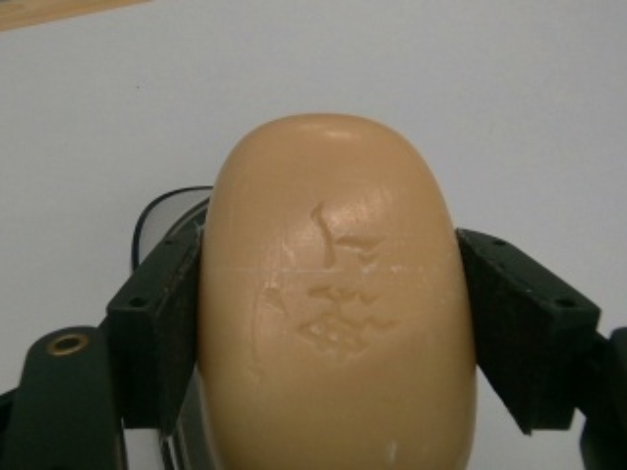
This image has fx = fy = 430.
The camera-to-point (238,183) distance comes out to 8.9 centimeters.
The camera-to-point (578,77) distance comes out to 27.9 centimeters.
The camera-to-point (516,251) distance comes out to 9.0 centimeters.
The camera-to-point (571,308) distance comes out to 6.9 centimeters.
